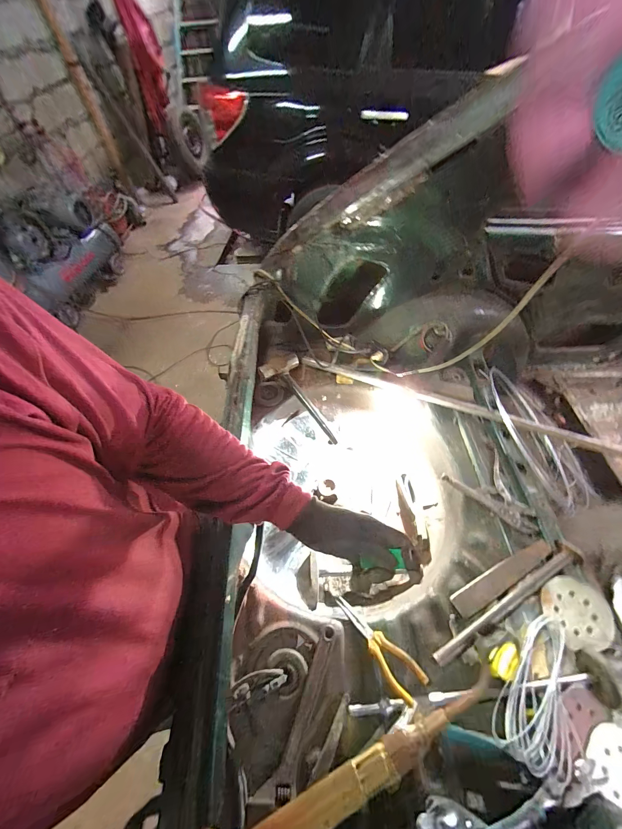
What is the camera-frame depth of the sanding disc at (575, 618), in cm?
58.1
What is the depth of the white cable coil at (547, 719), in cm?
49.9
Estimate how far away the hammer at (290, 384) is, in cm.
93.1
